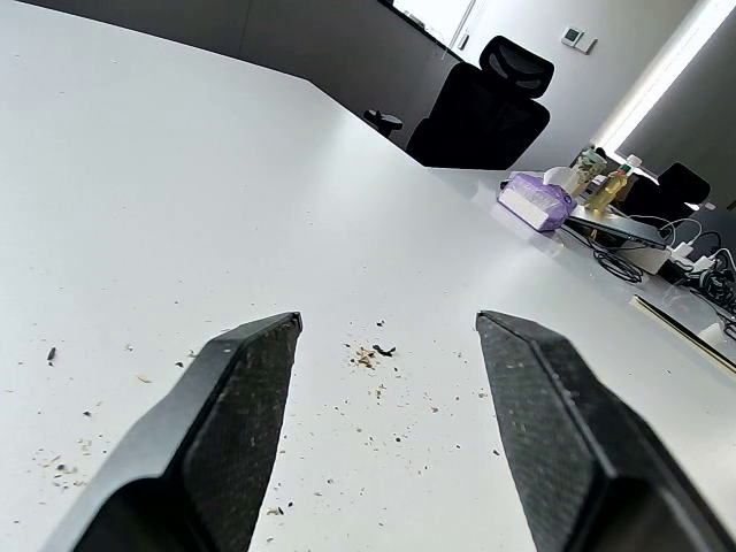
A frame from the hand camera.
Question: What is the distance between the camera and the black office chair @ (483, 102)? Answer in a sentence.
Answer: The distance from the camera to the black office chair @ (483, 102) comes out to 1.560 meters.

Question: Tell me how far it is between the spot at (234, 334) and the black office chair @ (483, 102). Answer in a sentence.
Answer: The spot at (234, 334) and the black office chair @ (483, 102) sit about 1.792 meters from each other.

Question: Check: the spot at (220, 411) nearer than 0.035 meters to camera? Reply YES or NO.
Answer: NO

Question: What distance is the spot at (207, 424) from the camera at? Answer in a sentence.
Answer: Looking through the camera, the spot at (207, 424) is about 0.056 meters away.

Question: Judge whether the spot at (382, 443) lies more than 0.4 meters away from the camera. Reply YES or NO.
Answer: NO

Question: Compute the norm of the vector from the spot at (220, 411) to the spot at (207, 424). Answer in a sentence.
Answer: Between the spot at (220, 411) and the spot at (207, 424), the distance is 0.003 meters.

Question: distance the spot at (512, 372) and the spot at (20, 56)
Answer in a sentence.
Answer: As the crow flies, the spot at (512, 372) to the spot at (20, 56) is 0.401 meters.

